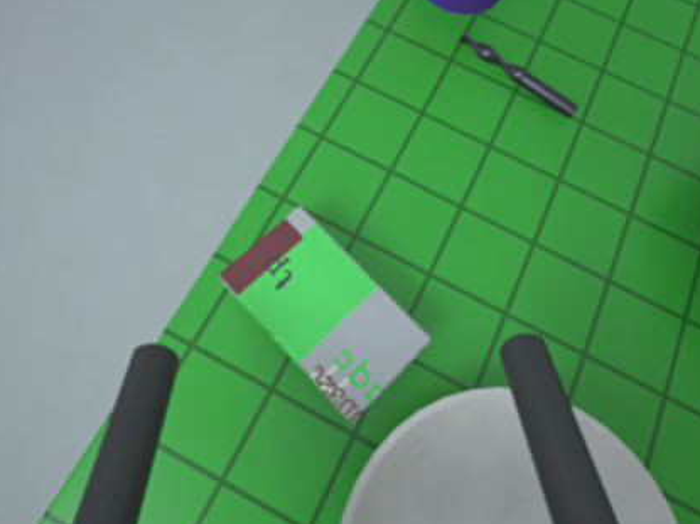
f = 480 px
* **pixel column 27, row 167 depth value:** 103.9cm.
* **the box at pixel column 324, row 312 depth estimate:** 18.1cm.
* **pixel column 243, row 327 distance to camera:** 20.1cm.
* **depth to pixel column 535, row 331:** 21.2cm.
